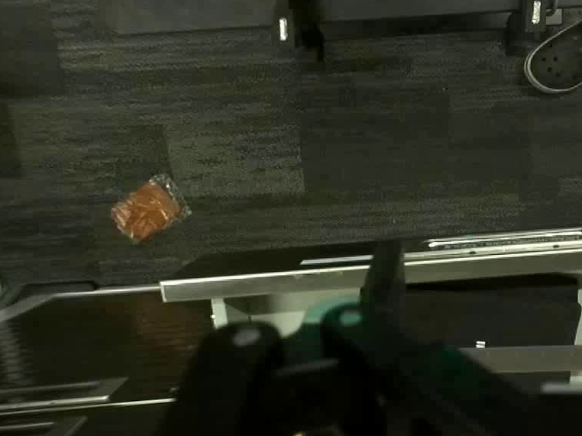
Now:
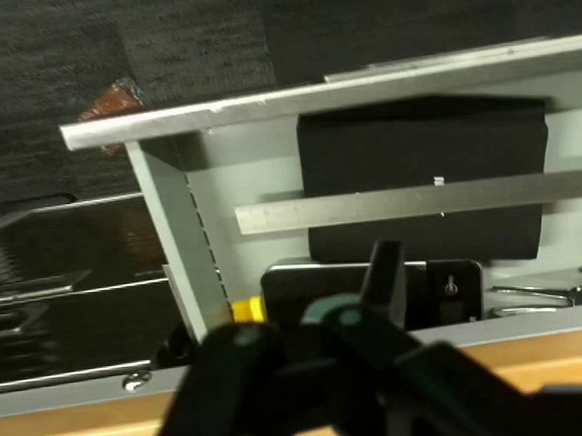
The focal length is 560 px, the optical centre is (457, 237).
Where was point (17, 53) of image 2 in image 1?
[65, 144]
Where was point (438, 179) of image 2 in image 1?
[479, 343]
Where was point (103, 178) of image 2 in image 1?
[125, 264]
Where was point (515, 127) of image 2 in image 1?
[549, 303]
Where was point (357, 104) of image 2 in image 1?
[418, 279]
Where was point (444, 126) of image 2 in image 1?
[490, 298]
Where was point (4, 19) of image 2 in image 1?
[59, 113]
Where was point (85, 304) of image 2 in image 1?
[122, 417]
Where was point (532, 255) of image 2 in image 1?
hidden
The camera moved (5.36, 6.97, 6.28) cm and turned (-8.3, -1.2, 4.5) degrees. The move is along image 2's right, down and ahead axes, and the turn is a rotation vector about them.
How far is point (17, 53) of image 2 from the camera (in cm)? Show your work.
Match in image 1: (65, 144)
Lens distortion: small
Without the rotation = (65, 144) rotated by (8.3, 1.2, -4.5) degrees = (61, 92)
Shift in x = 61 - 17 = 44 px
Pixels from centre = 61 - 457 = -396 px
Depth = (focal length * move right - pixels from centre * move ahead) / shift = (560 * 5.36 - (-396) * 6.28) / 44 = (3001.6 - (-2486.88)) / 44 = 5488.48 / 44 = 124.7 cm
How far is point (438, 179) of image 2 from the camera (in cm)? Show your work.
Match in image 1: (479, 343)
Lens distortion: small
Without the rotation = (479, 343) rotated by (8.3, 1.2, -4.5) degrees = (495, 258)
Shift in y = 258 - 179 = 79 px
Pixels from centre = 258 - 237 = 21 px
Depth = (focal length * move down - pixels from centre * move ahead) / shift = (560 * 6.97 - 21 * 6.28) / 79 = (3903.2 - 131.88) / 79 = 3771.32 / 79 = 47.7 cm
